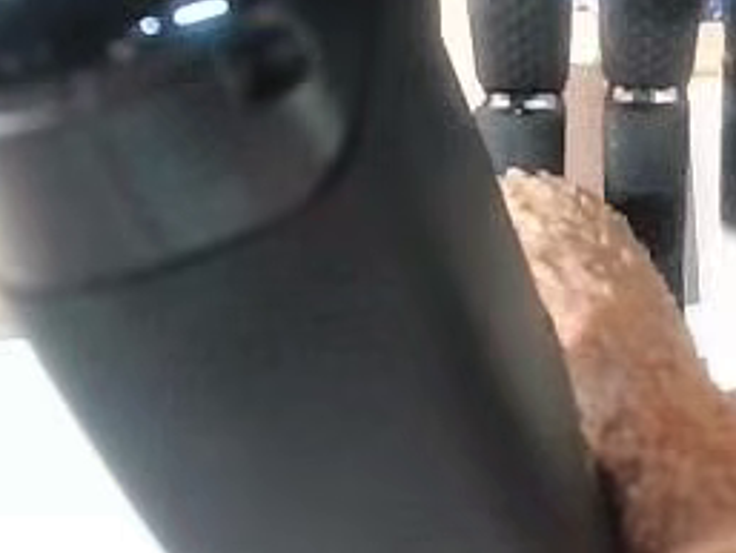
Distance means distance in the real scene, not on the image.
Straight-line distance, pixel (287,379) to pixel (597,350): 4 centimeters.
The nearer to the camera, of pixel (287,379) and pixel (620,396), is pixel (287,379).
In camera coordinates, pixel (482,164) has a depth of 7 centimeters.
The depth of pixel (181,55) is 5 centimeters.
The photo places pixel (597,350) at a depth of 10 centimeters.
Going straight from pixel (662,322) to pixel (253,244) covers 6 centimeters.
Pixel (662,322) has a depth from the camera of 10 centimeters.
